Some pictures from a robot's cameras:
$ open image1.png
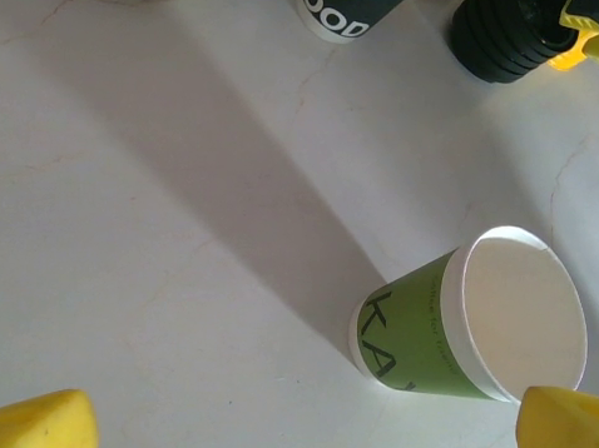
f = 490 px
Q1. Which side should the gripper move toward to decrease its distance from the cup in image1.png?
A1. right

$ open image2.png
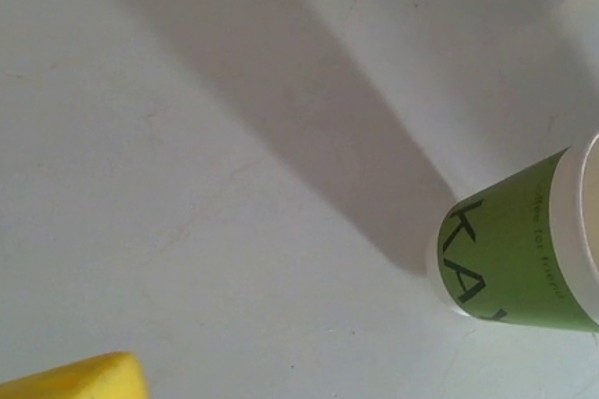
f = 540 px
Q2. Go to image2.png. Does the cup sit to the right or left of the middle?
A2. right

